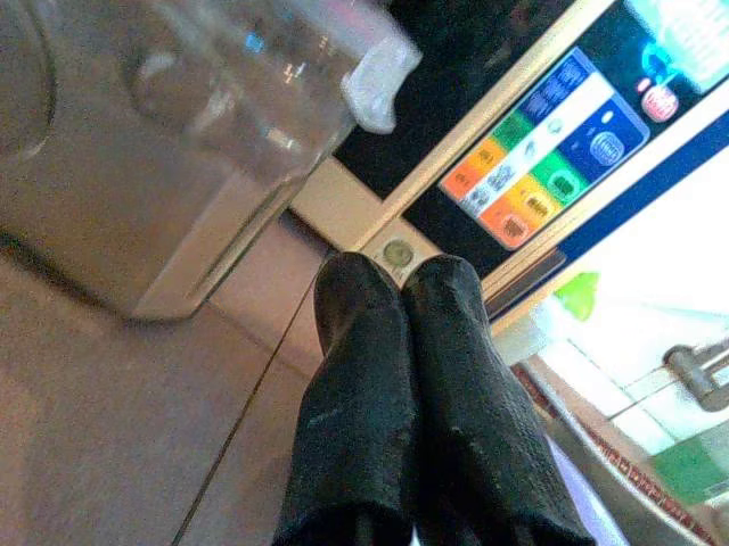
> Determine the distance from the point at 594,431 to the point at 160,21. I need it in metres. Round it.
0.54 metres
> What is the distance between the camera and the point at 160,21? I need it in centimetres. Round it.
12 centimetres
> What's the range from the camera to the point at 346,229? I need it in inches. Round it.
12 inches
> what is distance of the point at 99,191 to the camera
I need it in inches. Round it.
6 inches
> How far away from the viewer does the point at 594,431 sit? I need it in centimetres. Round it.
50 centimetres
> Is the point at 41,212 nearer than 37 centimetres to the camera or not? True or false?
true
